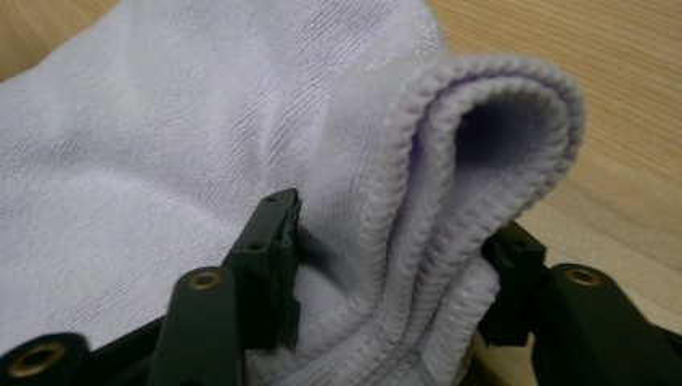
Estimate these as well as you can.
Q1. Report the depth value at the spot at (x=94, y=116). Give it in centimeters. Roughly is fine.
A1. about 15 cm

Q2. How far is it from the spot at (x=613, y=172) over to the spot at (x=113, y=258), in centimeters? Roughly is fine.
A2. about 17 cm

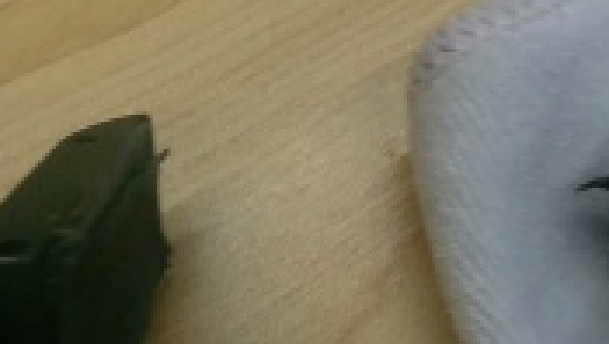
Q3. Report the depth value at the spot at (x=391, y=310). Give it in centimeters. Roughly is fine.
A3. about 10 cm

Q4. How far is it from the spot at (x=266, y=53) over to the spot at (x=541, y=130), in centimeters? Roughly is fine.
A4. about 5 cm

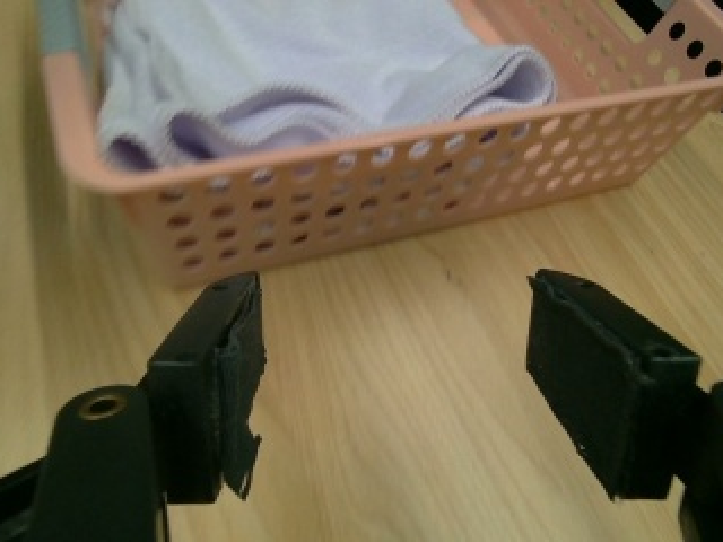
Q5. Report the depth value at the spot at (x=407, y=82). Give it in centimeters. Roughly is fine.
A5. about 24 cm

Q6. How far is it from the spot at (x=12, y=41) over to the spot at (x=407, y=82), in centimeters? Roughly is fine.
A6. about 23 cm

